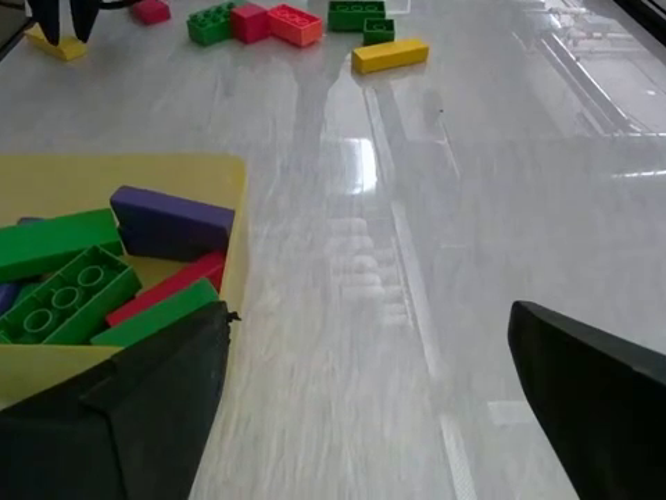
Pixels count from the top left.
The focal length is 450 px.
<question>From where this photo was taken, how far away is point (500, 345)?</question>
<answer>10.5 inches</answer>
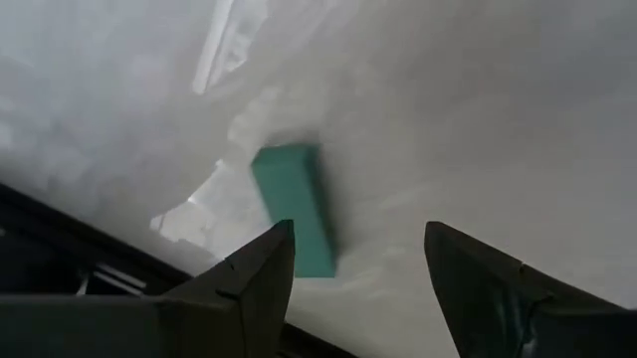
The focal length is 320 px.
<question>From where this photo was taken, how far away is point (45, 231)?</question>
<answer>7.7 inches</answer>
